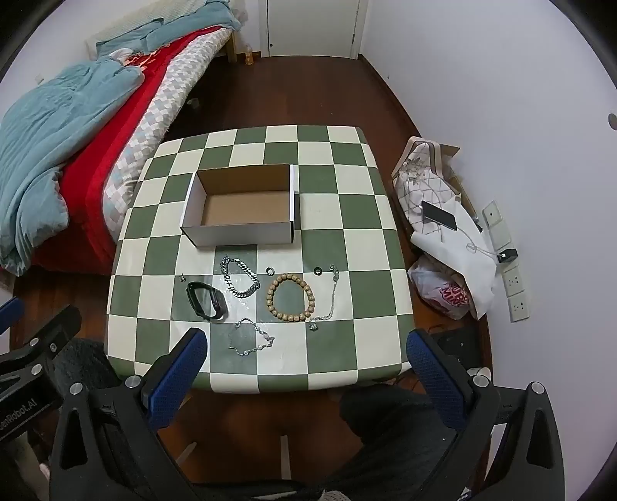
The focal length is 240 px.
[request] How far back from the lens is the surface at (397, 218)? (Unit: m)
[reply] 0.983 meters from the camera.
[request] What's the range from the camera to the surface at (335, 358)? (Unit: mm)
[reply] 346 millimeters.
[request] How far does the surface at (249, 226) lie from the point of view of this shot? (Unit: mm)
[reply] About 354 millimeters from the camera.
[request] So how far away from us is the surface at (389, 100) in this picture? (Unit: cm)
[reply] 138.3 centimeters from the camera.
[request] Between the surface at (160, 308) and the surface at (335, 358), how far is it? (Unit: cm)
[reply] roughly 31.0 centimeters
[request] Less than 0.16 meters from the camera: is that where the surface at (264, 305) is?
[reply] No
